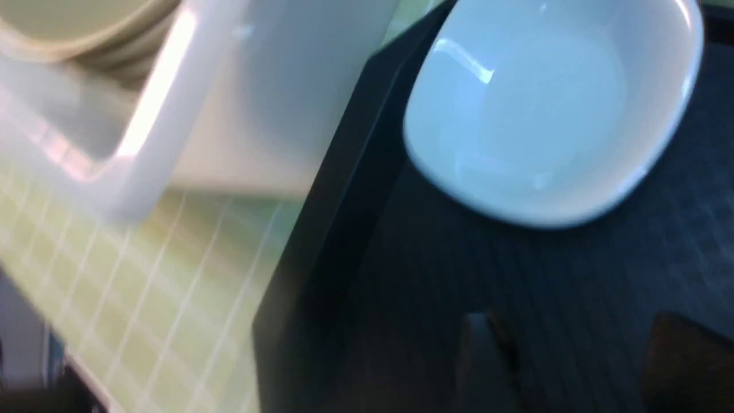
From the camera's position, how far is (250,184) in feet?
1.02

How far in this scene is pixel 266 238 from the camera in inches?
14.56

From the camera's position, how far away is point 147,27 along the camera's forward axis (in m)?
0.27

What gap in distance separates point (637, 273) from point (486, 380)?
0.18 meters

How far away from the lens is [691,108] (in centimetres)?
24.2

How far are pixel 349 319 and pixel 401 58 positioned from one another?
0.523ft

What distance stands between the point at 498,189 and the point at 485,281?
0.05 metres

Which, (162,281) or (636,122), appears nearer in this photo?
(636,122)

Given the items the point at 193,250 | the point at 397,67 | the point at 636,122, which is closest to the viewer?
the point at 636,122

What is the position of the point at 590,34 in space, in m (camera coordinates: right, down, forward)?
(0.106, -0.090, 0.260)

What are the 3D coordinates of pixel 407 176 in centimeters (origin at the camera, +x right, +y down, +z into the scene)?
(1.9, -2.4, 31.8)

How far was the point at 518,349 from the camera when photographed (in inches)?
10.20

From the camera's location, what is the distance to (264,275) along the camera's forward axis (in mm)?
364

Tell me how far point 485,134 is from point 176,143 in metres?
0.16

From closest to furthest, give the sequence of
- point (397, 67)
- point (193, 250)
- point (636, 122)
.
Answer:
point (636, 122) → point (397, 67) → point (193, 250)

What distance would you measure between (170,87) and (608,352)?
0.23 meters

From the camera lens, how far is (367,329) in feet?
1.01

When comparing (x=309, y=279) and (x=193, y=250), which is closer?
(x=309, y=279)

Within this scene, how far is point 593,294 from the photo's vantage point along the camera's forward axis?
246 millimetres

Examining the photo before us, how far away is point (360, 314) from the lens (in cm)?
31.5

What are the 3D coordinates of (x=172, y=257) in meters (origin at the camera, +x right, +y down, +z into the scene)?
(-0.166, 0.034, 0.423)

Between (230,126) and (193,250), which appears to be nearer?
(230,126)

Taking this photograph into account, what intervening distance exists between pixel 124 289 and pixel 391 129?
289 millimetres
